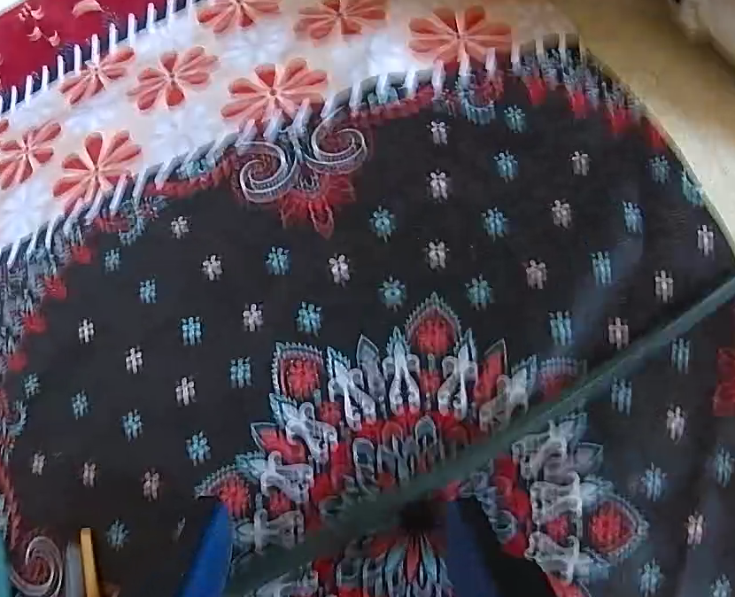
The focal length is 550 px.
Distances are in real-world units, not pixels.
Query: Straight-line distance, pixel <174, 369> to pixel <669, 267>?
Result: It comes to 142 millimeters.
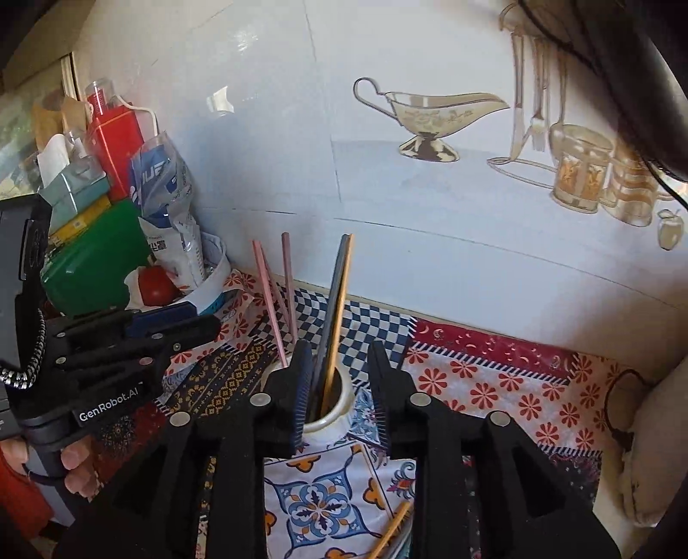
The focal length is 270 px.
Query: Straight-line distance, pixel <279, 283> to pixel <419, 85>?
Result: It comes to 361 millimeters.
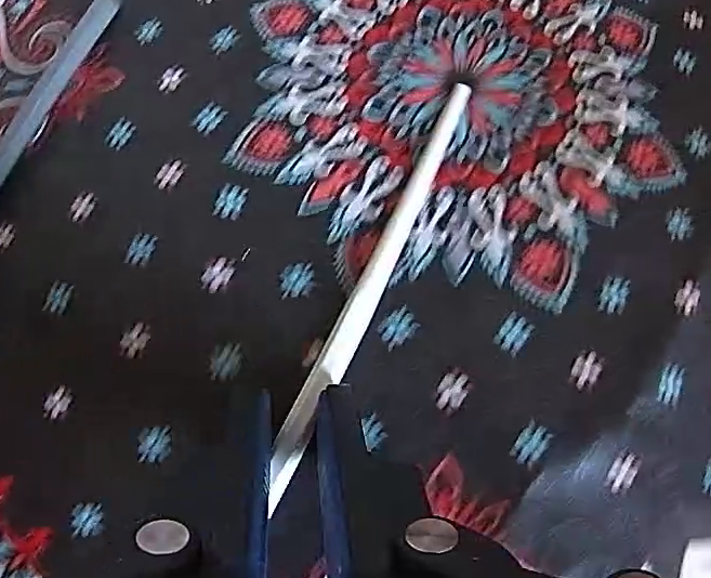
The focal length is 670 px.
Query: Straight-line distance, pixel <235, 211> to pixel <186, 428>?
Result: It comes to 47 millimeters.
